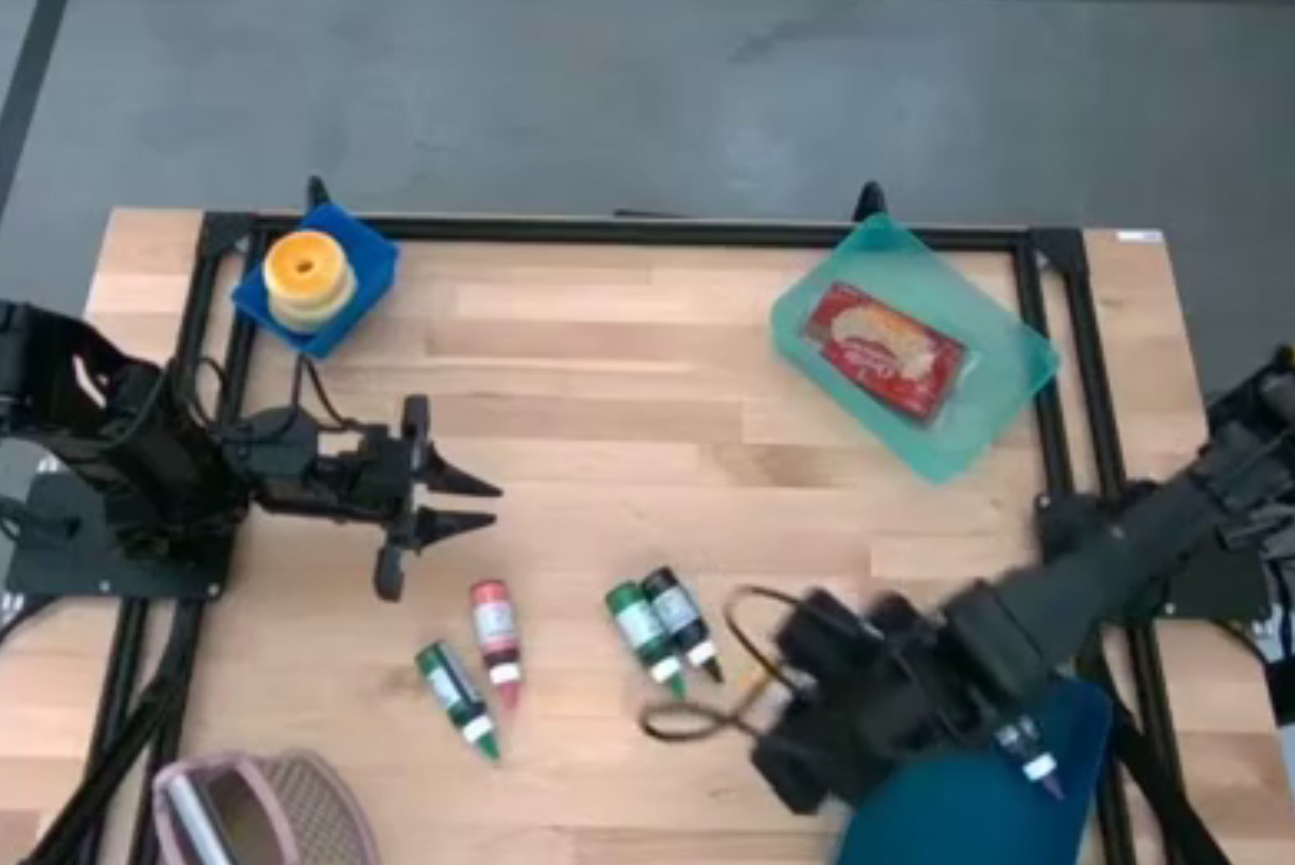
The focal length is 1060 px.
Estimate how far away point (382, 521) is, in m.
0.93
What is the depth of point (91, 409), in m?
0.79
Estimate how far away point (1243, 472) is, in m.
0.62
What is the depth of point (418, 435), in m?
0.97
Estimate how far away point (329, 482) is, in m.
0.92
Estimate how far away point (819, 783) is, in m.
0.73
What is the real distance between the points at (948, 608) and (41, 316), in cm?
62.0
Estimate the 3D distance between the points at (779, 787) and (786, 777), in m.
0.01
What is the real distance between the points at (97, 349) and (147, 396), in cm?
4.8
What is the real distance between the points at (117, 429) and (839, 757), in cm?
54.0
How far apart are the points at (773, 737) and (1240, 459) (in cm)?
34.8
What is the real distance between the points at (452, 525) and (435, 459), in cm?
6.1
